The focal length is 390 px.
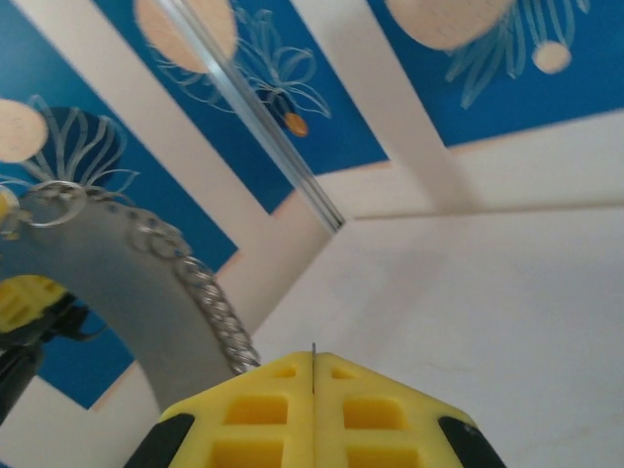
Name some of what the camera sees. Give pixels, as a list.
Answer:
- key [312,349]

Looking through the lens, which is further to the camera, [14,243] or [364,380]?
[14,243]

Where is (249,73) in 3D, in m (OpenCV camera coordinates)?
(-0.131, -0.337, 0.813)

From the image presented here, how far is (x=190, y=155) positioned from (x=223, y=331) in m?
0.69

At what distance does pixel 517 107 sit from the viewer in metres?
0.51

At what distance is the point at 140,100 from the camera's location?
752 mm

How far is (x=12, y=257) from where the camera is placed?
0.14 metres

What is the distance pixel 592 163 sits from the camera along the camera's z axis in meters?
0.50

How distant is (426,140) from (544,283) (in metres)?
0.29

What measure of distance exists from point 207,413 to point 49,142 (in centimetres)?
76.9

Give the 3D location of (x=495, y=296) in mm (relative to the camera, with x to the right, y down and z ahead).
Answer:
(245, 83, 516)

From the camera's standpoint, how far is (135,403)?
0.73m

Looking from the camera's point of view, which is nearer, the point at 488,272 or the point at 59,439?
the point at 488,272

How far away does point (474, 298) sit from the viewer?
1.756 feet

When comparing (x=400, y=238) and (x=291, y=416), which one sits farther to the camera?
(x=400, y=238)

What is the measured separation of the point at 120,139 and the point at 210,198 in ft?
0.67

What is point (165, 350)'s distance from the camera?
0.17 meters

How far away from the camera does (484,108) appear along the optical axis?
544 mm
